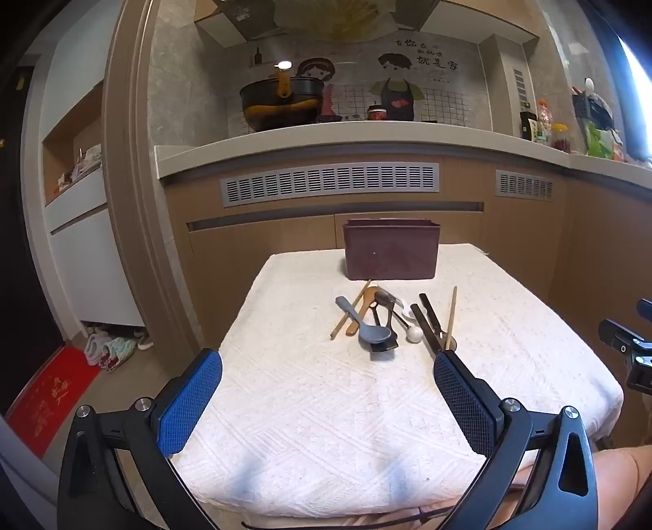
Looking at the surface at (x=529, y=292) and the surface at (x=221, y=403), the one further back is the surface at (x=529, y=292).
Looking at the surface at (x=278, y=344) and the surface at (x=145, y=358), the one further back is the surface at (x=145, y=358).
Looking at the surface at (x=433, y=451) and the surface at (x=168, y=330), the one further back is the surface at (x=168, y=330).
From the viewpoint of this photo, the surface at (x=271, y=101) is 643 millimetres away.
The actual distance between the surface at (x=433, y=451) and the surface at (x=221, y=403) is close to 221 millimetres.
